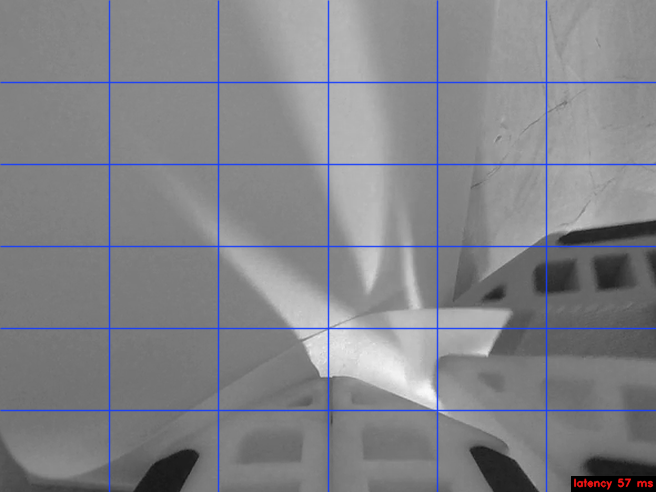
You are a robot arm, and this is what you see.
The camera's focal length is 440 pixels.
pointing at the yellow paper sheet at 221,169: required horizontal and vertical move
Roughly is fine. Left: 2 cm, up: 5 cm
